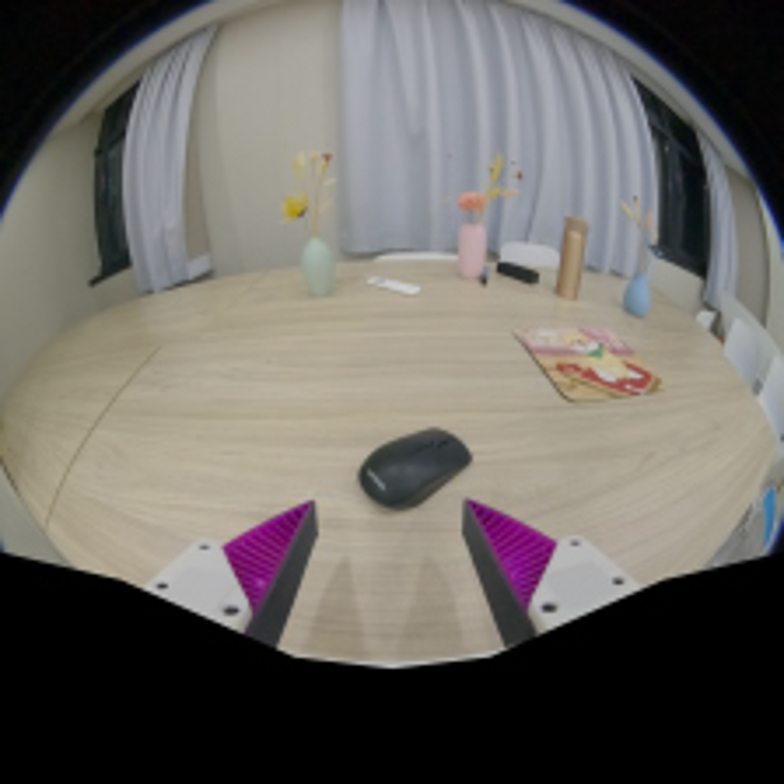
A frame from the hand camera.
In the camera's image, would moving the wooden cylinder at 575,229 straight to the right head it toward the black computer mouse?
no
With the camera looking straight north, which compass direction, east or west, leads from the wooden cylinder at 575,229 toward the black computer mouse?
west
